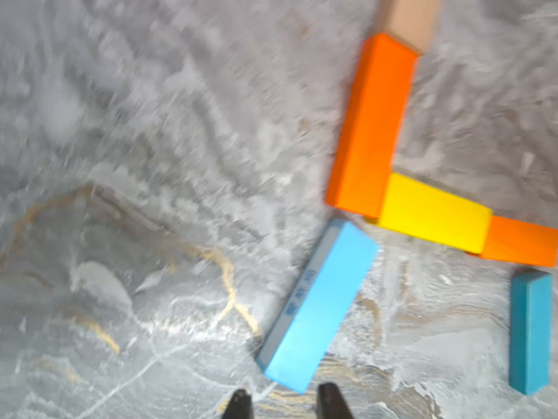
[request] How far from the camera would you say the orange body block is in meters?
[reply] Around 0.242 m.
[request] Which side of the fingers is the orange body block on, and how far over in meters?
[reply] Should be 0.171 m right.
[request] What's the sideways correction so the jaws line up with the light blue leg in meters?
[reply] Roughly 0.017 m right for the light blue leg.
